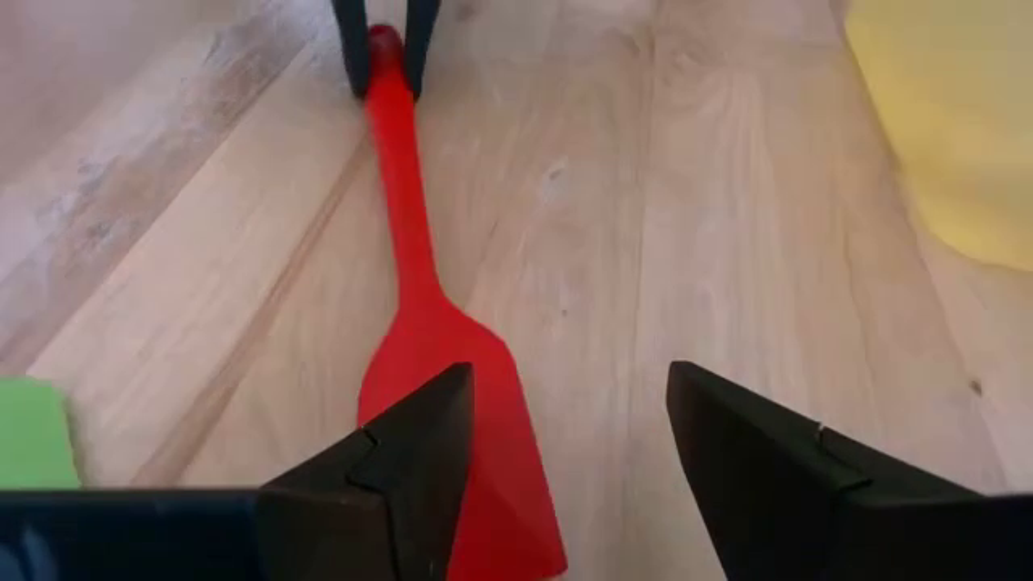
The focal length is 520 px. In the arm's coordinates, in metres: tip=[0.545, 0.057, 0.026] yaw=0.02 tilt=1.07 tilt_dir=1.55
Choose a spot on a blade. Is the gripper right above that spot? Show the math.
Blade: at (497, 460)
Spot straight below the gripper: (556, 421)
Gap right in the picture ≈ -0.013 m
Gap up in the picture ≈ -0.011 m
Picture right, in the arm's axes = (cos(yaw), sin(yaw)) = (cos(0.02), sin(0.02)) = (1.000, 0.020)
Picture up, in the arm's axes = (-sin(yaw), cos(yaw)) = (-0.020, 1.000)
Move = gap right × picture right + gap up × picture up = -0.013 × (1.000, 0.020) + (-0.011) × (-0.020, 1.000) = (-0.013, -0.011) m
Target = tip + move = (0.545, 0.057) + (-0.013, -0.011) = (0.532, 0.046) m
Length of the move = √((-0.013)² + (-0.011)²) = 0.017 m
Lined up (within 0.02 m)? 0.017 < 0.02, so yes
